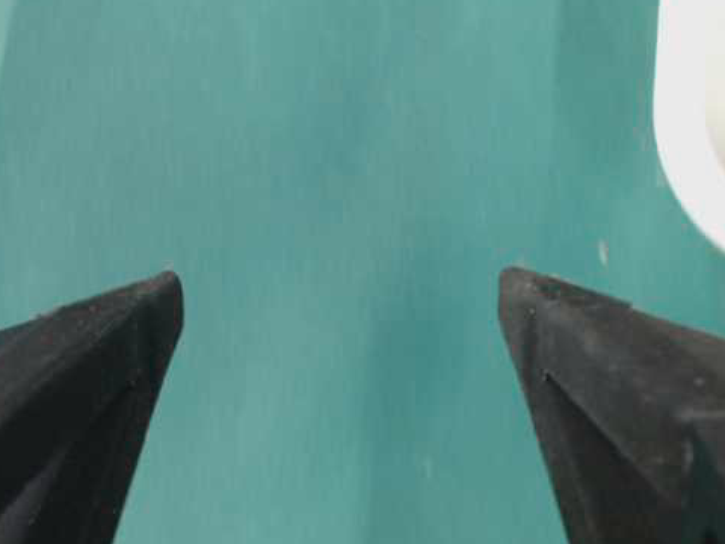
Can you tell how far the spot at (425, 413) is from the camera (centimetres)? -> About 23.5 cm
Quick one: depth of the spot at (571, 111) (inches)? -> About 10.1 in
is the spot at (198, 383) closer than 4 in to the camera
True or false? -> False
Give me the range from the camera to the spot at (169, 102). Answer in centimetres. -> About 24.3 cm
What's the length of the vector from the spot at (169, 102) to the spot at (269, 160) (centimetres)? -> About 2.9 cm
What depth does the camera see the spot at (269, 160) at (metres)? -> About 0.243 m
